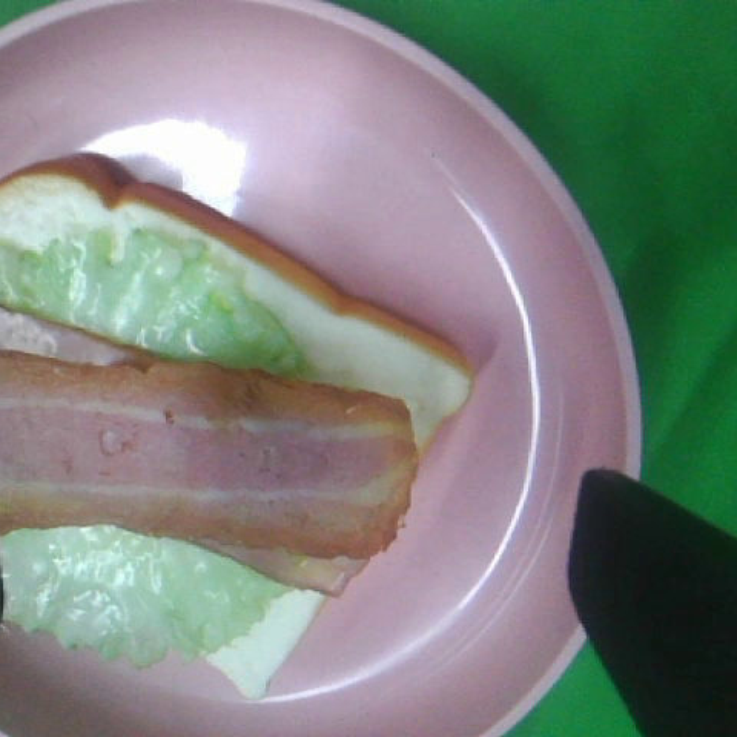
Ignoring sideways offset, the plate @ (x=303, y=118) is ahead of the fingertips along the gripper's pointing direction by 97 mm.
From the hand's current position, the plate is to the right.
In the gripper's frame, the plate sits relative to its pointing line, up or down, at 56 mm up.
